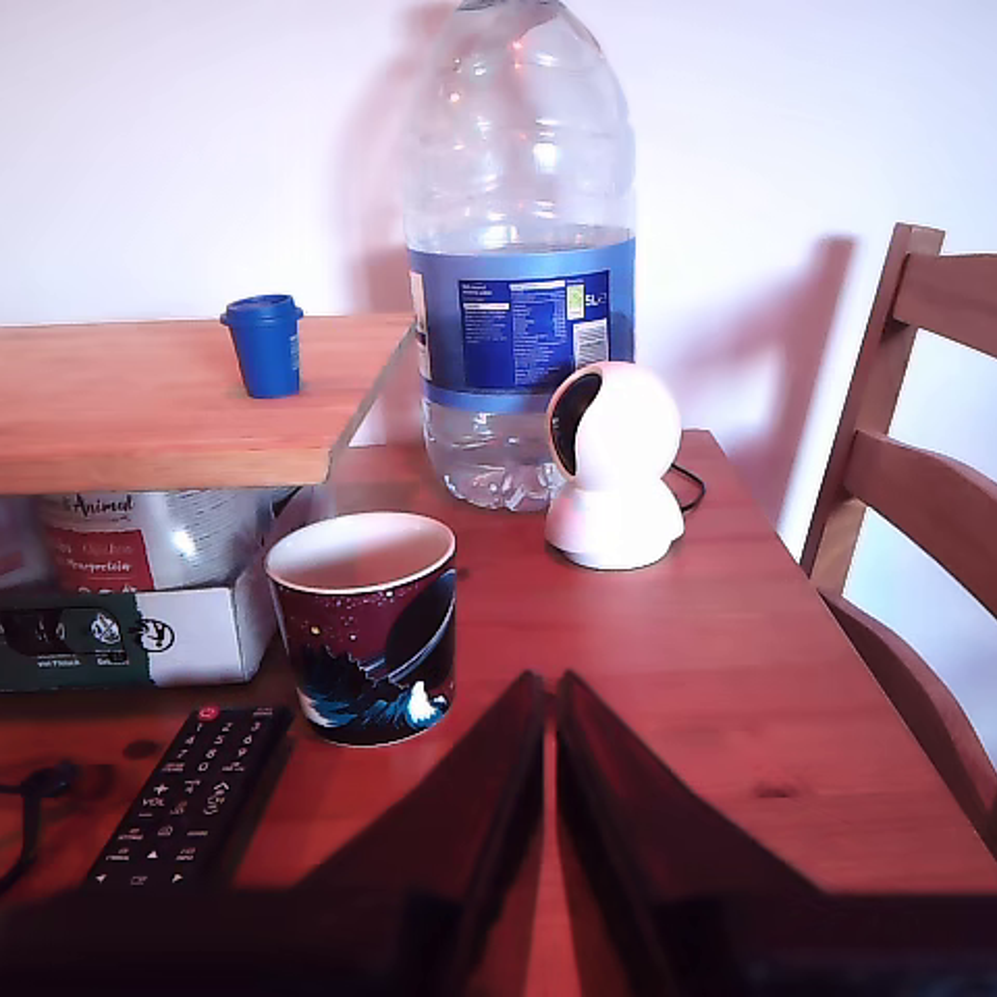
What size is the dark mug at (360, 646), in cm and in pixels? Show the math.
Real size ~ 10.8 cm
Opposite edges: (360, 514), (360, 744)
Apparent size = 744 - 514 = 230 px
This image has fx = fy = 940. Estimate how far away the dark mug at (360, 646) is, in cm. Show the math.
Depth = focal length * real size / apparent size = 940 * 10.8 / 230 = 44.1 cm
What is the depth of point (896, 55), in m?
0.74
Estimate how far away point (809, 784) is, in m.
0.40
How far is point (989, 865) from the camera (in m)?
0.35
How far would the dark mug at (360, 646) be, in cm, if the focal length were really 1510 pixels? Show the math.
Depth = focal length * real size / apparent size = 1510 * 10.8 / 230 = 70.9 cm
